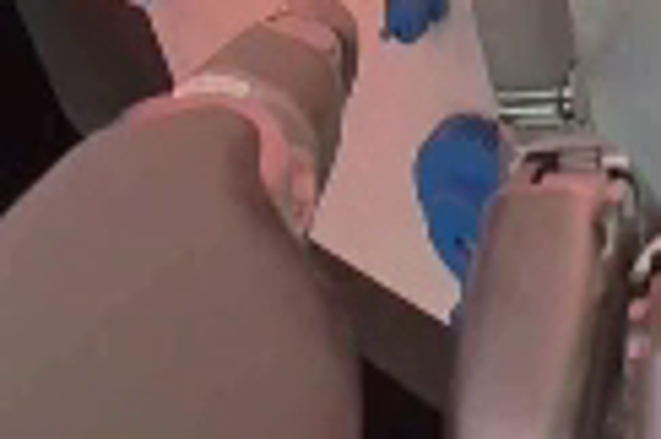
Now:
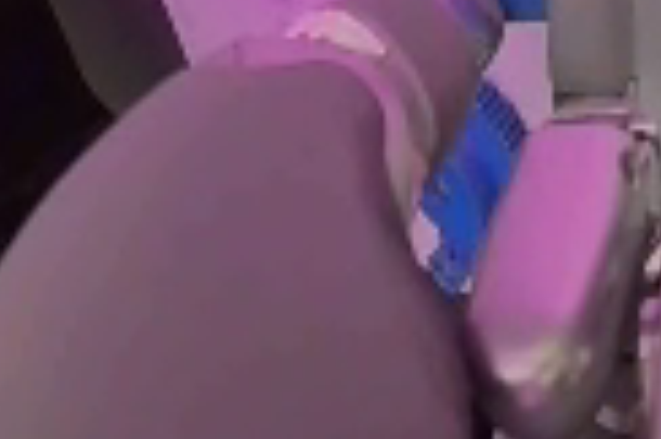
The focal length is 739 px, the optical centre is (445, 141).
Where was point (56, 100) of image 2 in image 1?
[33, 134]
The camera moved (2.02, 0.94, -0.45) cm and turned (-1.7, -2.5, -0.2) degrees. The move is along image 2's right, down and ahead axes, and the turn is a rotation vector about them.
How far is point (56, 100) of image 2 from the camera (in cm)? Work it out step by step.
In image 1: (33, 134)
Lens distortion: too large to triangulate
Depth by eye ≈ 105.1 cm
